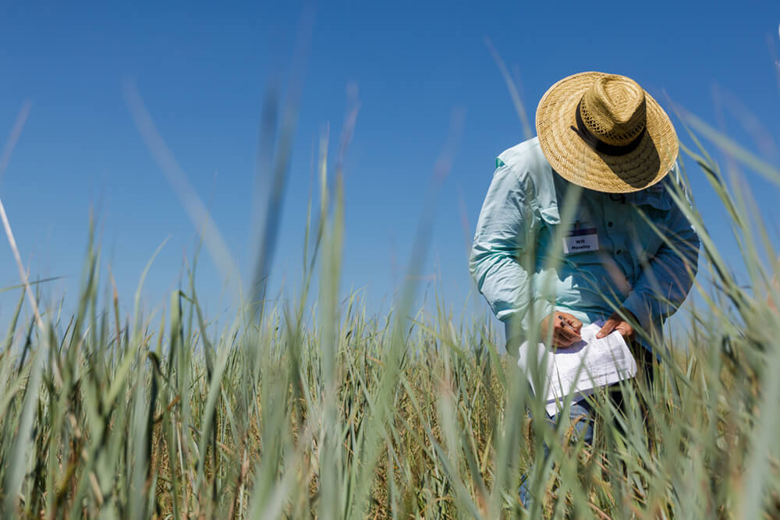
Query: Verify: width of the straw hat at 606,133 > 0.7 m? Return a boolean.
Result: false
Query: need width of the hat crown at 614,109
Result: Around 0.17 m, I'd say.
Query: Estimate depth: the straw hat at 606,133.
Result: Its depth is about 2.09 m.
